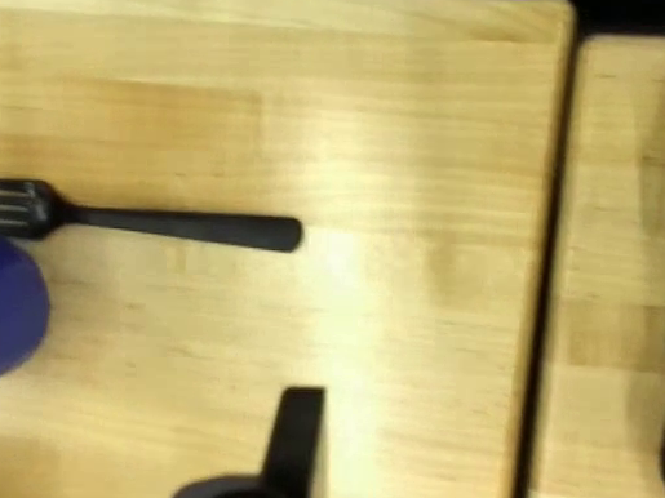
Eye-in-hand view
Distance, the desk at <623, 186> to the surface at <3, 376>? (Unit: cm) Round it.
27
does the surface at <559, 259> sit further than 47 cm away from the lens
no
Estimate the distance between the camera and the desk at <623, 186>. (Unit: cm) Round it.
36
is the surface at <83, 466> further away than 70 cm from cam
no
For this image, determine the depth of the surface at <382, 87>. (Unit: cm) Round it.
38
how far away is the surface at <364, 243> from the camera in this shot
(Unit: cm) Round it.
38
